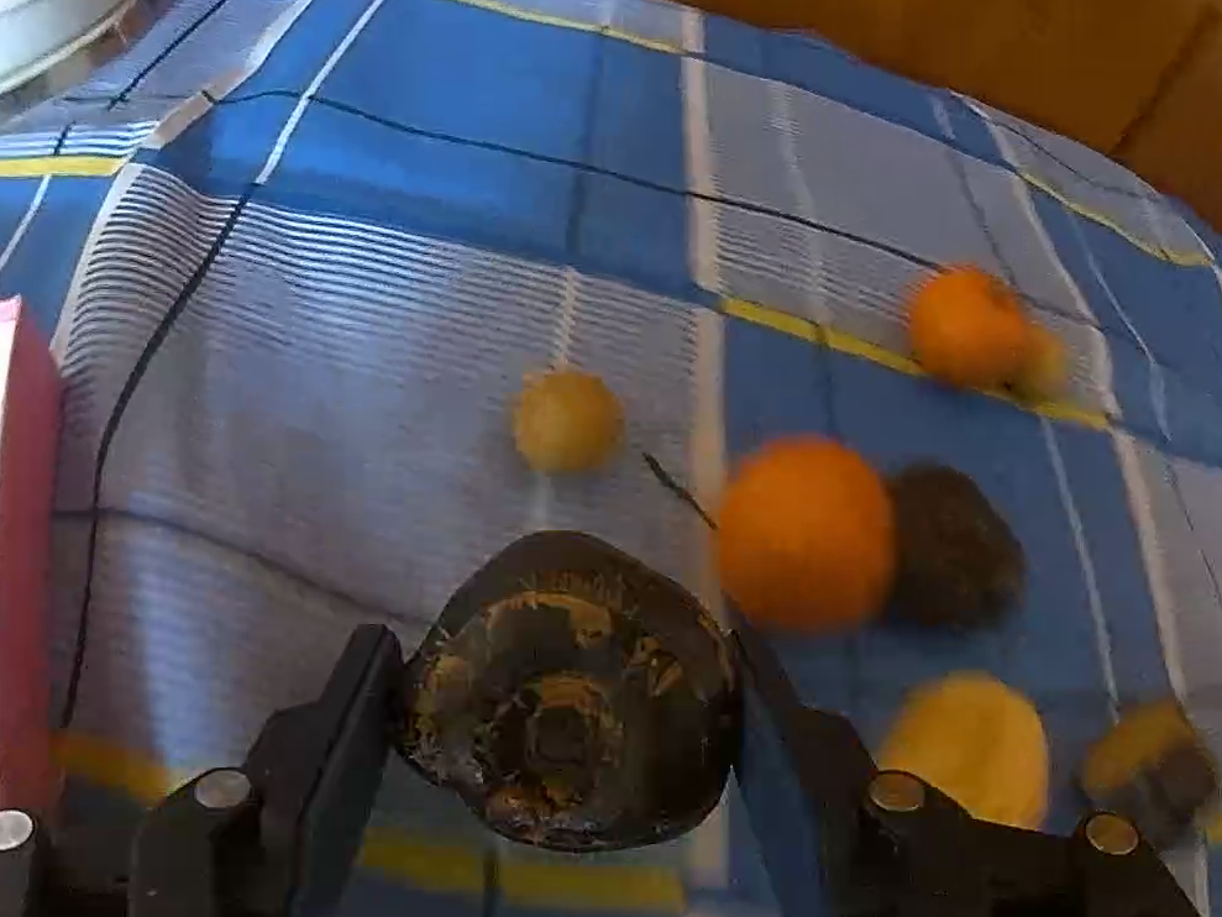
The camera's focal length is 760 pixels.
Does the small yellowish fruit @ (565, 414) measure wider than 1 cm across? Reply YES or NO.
YES.

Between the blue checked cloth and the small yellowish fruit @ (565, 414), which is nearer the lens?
The small yellowish fruit, I think.

